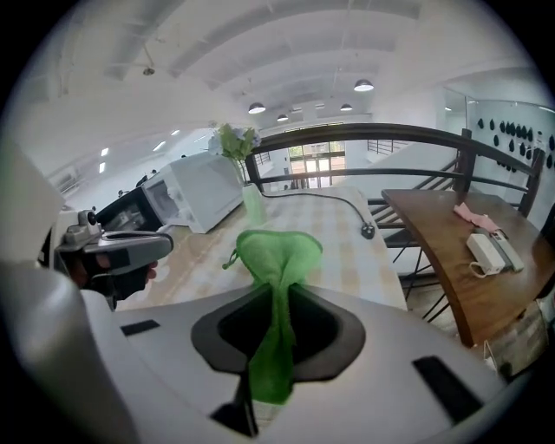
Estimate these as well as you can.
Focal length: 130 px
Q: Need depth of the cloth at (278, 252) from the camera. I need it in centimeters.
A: 11.6
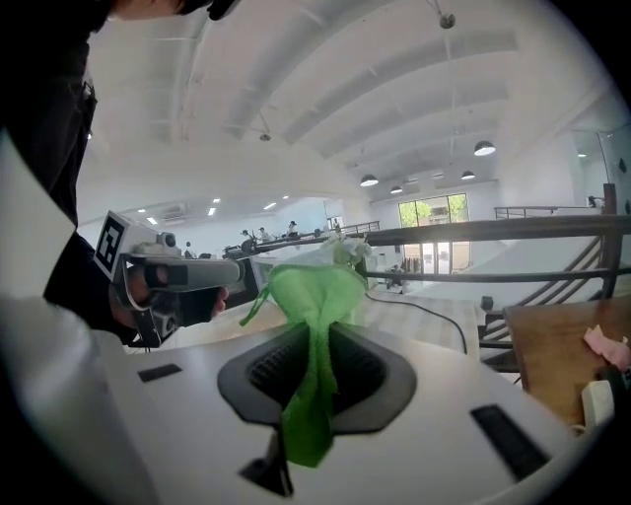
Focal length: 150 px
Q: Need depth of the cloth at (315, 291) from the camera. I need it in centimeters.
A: 11.3
